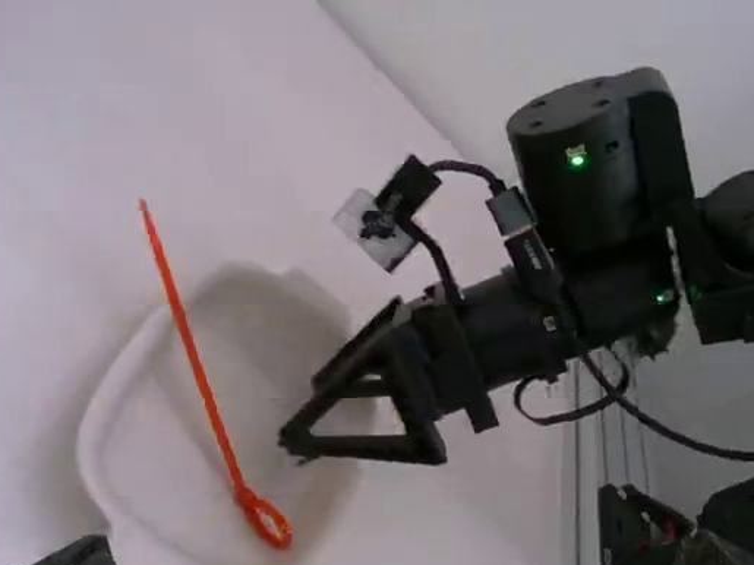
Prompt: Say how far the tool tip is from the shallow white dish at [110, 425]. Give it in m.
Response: 0.237 meters away.

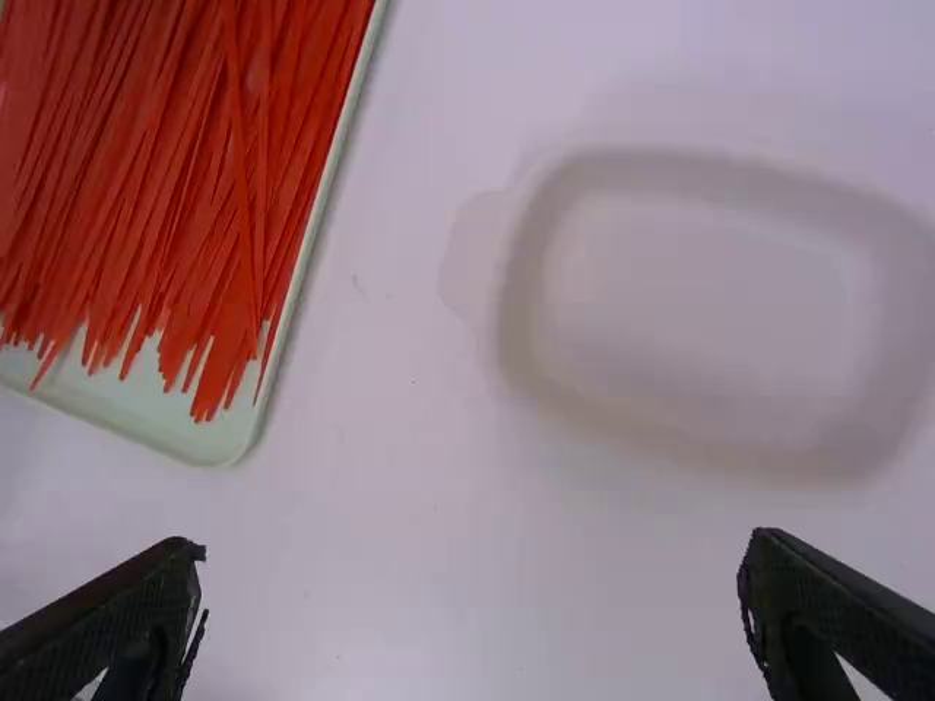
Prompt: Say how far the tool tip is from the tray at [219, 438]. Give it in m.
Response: 0.284 meters away.

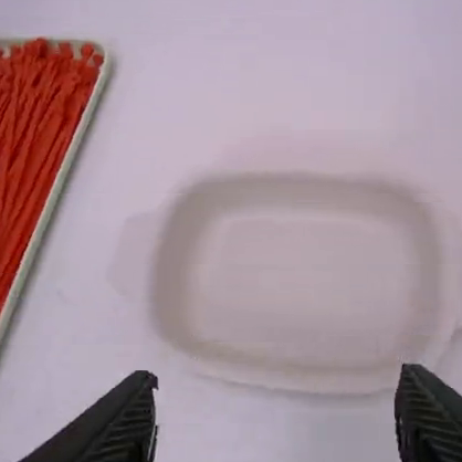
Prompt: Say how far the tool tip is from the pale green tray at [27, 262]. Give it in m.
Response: 0.304 meters away.

